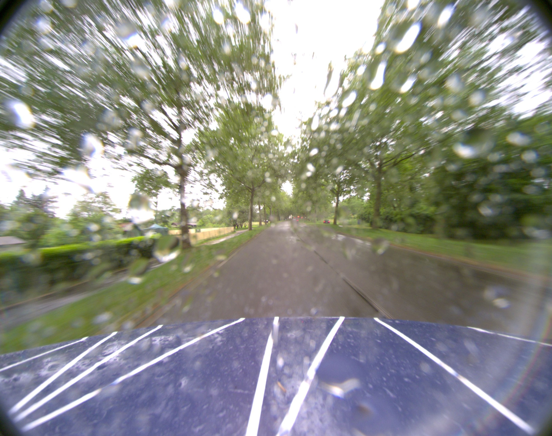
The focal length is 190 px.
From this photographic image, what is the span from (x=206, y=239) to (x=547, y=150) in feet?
108

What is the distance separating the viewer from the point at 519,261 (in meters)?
5.32

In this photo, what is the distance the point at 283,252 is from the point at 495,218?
19.2m

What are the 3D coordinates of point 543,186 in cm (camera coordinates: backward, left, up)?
(-1347, -1853, 236)

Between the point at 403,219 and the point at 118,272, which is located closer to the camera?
the point at 118,272

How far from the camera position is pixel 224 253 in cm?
916

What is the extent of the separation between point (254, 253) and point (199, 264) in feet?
9.59

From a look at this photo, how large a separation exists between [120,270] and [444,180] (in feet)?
84.7

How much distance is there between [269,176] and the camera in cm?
2677

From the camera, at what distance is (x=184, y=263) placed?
763 centimetres

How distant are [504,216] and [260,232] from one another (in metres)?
19.8

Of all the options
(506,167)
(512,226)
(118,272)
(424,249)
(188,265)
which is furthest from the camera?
(512,226)

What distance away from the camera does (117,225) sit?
24.0 m

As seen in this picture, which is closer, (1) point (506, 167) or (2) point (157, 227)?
(1) point (506, 167)

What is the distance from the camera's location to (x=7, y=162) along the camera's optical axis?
8262 millimetres

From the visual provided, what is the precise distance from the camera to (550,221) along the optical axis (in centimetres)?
1641

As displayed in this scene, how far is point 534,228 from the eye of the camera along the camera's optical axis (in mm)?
16482

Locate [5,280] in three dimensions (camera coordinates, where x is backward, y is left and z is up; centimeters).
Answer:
(-754, 1055, -233)

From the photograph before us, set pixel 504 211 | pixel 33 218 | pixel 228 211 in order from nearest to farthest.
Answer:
pixel 504 211
pixel 33 218
pixel 228 211

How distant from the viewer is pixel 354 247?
9884 mm

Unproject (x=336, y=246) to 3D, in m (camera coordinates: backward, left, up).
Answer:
(-10.32, -3.18, -1.42)

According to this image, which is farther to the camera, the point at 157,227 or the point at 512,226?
the point at 157,227

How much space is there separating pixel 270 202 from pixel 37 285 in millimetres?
56335
